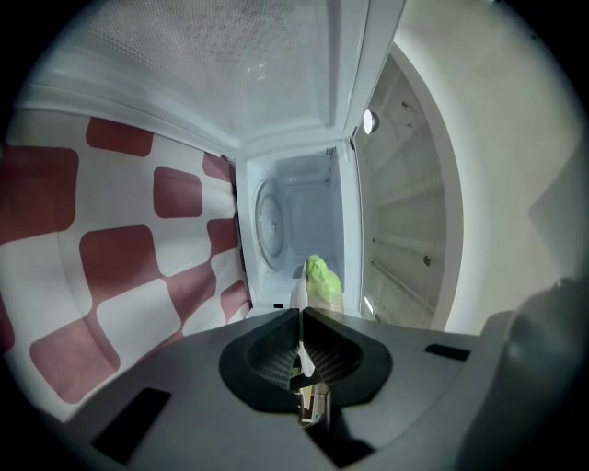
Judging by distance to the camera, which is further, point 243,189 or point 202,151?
point 243,189

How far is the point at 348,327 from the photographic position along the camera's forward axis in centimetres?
6.9

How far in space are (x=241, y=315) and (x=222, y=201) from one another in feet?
0.803

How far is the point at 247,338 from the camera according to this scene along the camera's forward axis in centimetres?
6.1

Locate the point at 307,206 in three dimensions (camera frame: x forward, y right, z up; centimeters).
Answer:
(49.4, 4.3, 11.5)

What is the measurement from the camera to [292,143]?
214mm

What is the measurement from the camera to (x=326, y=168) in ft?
1.173

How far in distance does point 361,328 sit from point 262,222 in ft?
0.945

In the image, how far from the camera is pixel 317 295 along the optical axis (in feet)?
0.367

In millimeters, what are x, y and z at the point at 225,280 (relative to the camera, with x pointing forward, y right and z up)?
(241, -134, -80)

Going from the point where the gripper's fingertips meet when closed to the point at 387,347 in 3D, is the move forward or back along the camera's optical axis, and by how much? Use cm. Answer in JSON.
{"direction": "back", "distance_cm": 6.4}

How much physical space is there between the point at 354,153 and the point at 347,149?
0.048 ft

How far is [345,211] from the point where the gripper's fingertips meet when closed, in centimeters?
17.6

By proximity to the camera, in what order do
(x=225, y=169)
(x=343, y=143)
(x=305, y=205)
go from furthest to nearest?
1. (x=305, y=205)
2. (x=225, y=169)
3. (x=343, y=143)

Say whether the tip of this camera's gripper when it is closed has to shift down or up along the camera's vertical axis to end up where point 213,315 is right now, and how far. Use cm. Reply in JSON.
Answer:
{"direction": "down", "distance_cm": 7.8}

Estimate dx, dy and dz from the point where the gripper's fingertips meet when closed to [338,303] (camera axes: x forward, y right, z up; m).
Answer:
(0.003, 0.029, -0.004)

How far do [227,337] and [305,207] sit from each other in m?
0.472

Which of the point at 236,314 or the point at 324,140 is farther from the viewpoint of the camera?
the point at 236,314

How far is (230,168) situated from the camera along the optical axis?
265 millimetres

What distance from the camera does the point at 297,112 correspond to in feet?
0.467

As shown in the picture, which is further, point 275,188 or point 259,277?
point 275,188

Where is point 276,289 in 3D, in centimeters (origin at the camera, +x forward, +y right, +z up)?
(29.0, -4.2, -11.2)

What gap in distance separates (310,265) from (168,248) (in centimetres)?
17.6

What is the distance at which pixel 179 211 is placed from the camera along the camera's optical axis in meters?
0.158

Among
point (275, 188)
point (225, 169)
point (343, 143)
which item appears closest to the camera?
point (343, 143)

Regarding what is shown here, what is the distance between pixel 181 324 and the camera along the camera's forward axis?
0.453ft

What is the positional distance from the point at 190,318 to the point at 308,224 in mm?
436
